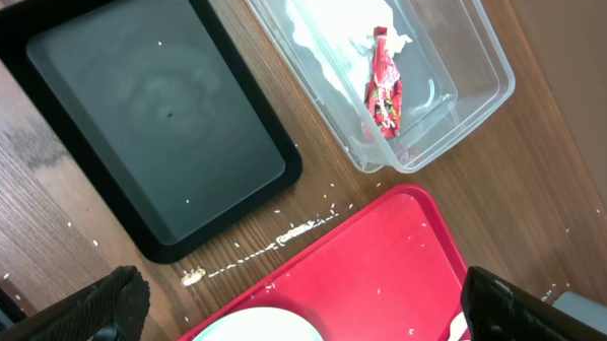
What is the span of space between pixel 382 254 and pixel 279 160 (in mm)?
185

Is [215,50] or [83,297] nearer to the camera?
[83,297]

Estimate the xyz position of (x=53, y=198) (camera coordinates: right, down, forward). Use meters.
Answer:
(-0.251, 0.028, 0.329)

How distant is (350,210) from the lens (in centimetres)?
42.4

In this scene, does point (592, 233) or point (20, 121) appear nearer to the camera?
point (20, 121)

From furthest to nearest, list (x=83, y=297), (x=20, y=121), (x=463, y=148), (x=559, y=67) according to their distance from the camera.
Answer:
1. (x=559, y=67)
2. (x=463, y=148)
3. (x=20, y=121)
4. (x=83, y=297)

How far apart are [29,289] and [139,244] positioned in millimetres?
111

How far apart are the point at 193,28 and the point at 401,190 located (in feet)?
1.055

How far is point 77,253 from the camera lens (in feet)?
1.103

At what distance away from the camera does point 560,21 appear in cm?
52.6

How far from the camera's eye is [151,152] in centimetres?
35.3

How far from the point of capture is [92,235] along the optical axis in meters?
0.340

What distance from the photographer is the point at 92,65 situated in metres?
0.336

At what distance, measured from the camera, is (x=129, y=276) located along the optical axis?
0.288ft

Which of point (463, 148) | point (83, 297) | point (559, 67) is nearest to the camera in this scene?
point (83, 297)

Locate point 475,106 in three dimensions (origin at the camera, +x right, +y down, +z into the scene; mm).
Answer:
(199, -75, 378)

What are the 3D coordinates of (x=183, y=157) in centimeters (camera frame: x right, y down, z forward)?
(-13.2, -1.4, 36.3)

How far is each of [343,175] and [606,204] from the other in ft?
1.641

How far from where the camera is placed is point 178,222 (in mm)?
362

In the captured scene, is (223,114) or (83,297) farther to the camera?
(223,114)

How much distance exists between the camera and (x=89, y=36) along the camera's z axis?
13.18 inches

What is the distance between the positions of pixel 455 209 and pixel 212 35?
397mm

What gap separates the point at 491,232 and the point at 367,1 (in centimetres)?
37.7
